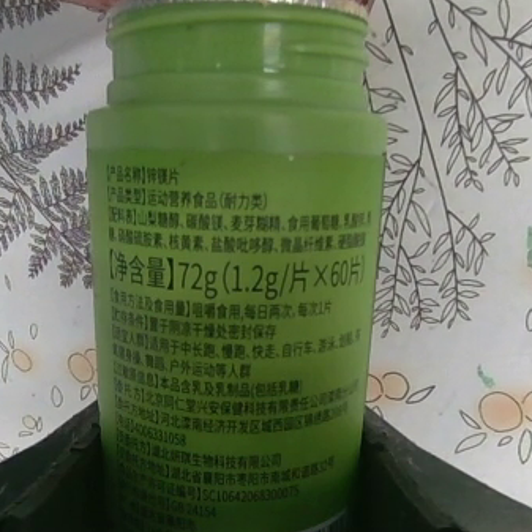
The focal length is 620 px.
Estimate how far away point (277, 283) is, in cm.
8.7
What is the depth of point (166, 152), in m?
0.082
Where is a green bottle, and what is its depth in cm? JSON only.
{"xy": [239, 139], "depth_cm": 8.0}
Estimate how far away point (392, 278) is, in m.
0.163
